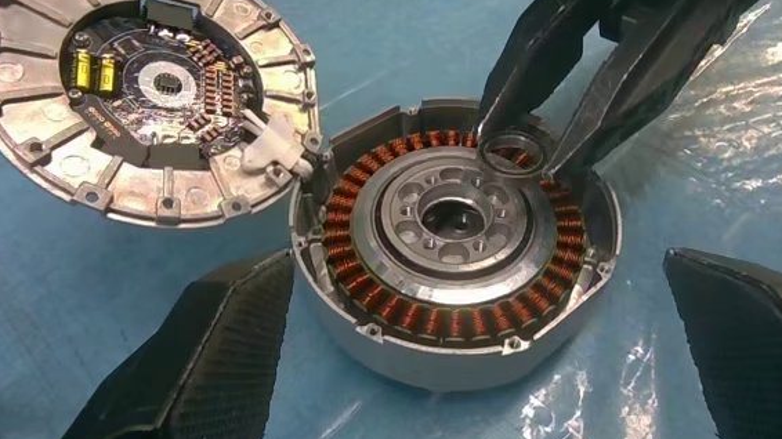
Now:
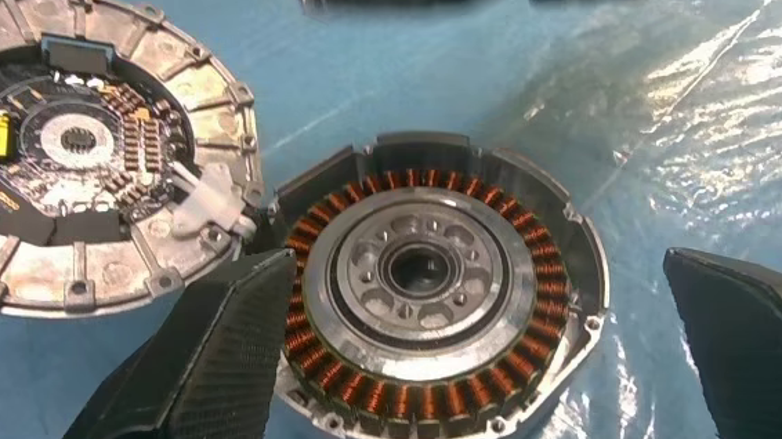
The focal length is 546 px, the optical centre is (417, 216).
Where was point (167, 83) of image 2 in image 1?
[243, 41]
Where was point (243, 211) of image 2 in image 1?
[302, 155]
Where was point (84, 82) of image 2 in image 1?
[174, 35]
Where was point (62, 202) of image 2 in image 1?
[154, 134]
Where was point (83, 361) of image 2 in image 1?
[155, 281]
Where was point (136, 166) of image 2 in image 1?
[213, 109]
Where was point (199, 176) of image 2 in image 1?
[266, 121]
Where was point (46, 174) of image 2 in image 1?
[142, 110]
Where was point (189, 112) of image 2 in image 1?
[260, 67]
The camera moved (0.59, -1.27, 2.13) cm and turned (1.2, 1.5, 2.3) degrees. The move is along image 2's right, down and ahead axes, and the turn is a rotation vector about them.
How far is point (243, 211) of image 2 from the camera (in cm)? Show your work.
In image 1: (302, 155)
Lens distortion: small
With the camera's turn undone = (302, 155) rotated by (-1.2, -1.5, -2.3) degrees = (285, 171)
Parallax in x = 285 - 243 = 42 px
Pixels from centre = 285 - 417 = -132 px
Depth = (focal length * move right - pixels from centre * move ahead) / parallax = (546 * 0.59 - (-132) * 2.13) / 42 = (322.14 - (-281.16)) / 42 = 603.3 / 42 = 14.4 cm
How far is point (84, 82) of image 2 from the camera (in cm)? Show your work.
In image 1: (174, 35)
Lens distortion: small
With the camera's turn undone = (174, 35) rotated by (-1.2, -1.5, -2.3) degrees = (151, 56)
Parallax in x = 151 - 84 = 67 px
Pixels from centre = 151 - 417 = -266 px
Depth = (focal length * move right - pixels from centre * move ahead) / parallax = (546 * 0.59 - (-266) * 2.13) / 67 = (322.14 - (-566.58)) / 67 = 888.72 / 67 = 13.3 cm
